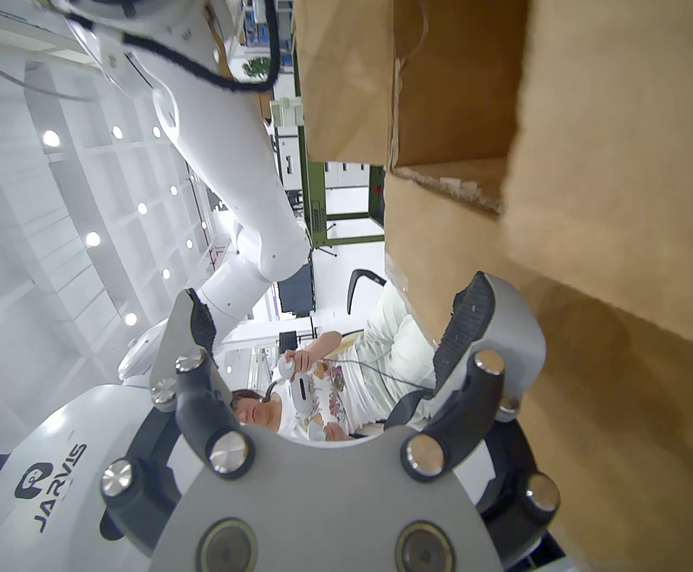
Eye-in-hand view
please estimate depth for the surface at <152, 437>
Approximately 70 millimetres.

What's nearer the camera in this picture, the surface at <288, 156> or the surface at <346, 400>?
The surface at <346, 400>.

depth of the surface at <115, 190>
Approximately 4573 millimetres.

